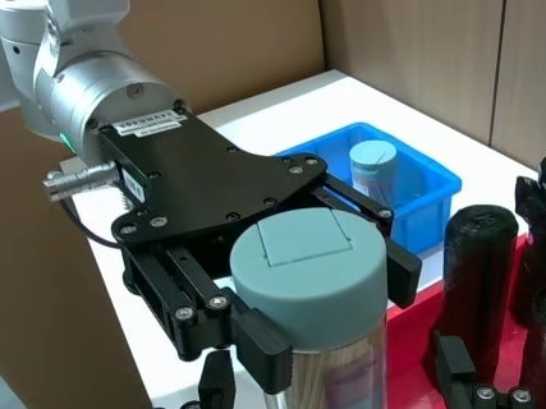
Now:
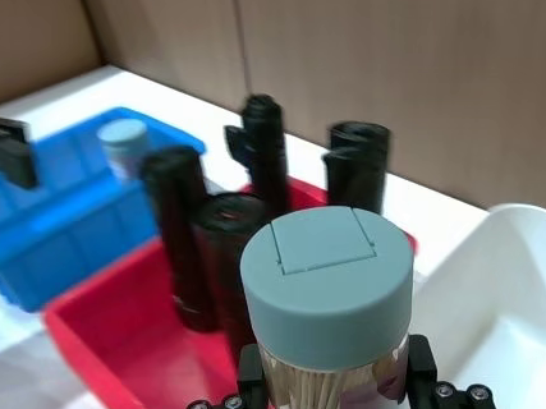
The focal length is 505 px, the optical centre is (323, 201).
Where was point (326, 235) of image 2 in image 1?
moved
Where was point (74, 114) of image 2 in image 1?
[303, 118]
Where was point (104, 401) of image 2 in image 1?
out of view
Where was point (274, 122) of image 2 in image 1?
out of view
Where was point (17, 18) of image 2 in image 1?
[262, 20]
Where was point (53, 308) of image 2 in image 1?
hidden
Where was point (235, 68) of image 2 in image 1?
[483, 91]
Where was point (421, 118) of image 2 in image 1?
out of view
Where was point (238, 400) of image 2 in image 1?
on the gripper
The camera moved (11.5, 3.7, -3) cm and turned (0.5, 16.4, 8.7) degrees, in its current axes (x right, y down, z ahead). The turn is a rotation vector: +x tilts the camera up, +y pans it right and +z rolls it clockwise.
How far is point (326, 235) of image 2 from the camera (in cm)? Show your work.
Same point in image 1: it moved, so can't triangulate
Depth ≈ 13.7 cm
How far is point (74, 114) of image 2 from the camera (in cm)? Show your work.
Same point in image 1: (303, 118)
Lens distortion: small
Corrected for the turn = (303, 118) rotated by (-0.5, -16.4, -8.7) degrees = (140, 133)
Shift in x = 140 − 74 = 66 px
Pixels from centre = 140 − 323 = -183 px
Depth = (focal length × move right − pixels from centre × move ahead) / shift = (505 × 11.5 − (-183) × (-3)) / 66 = (5807.5 − 549) / 66 = 5258.5 / 66 = 79.7 cm
